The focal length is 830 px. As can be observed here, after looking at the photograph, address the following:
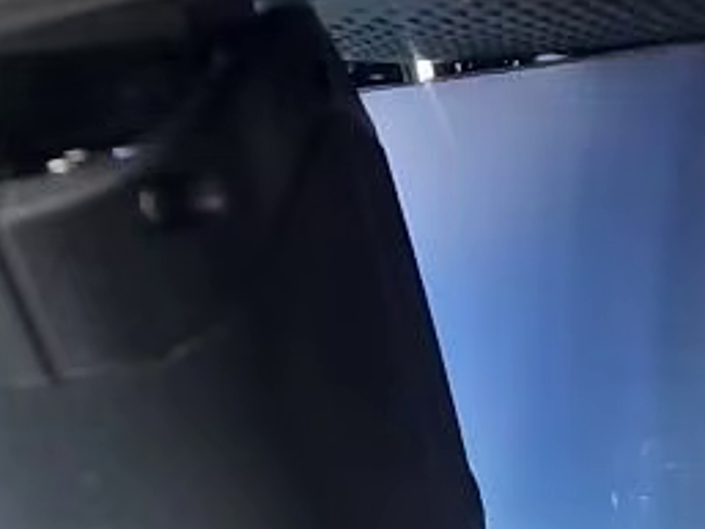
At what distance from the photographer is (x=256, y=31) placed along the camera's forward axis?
0.078m

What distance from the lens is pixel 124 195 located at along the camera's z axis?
72mm

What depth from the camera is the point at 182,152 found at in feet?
0.241

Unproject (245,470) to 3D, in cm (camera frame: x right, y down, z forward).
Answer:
(-1.0, 2.0, 8.2)

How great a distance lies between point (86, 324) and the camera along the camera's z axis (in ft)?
0.251

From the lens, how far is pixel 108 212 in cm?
7.3

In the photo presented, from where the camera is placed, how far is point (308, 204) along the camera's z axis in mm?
80

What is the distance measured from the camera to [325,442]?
83mm

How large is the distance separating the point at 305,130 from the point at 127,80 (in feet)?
0.050

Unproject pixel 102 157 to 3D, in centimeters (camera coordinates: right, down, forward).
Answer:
(-2.0, -0.9, 7.3)

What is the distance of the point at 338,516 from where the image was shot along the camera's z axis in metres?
0.086

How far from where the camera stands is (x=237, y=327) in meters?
0.078

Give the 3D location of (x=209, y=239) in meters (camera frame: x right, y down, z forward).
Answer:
(-0.012, -0.002, 0.076)
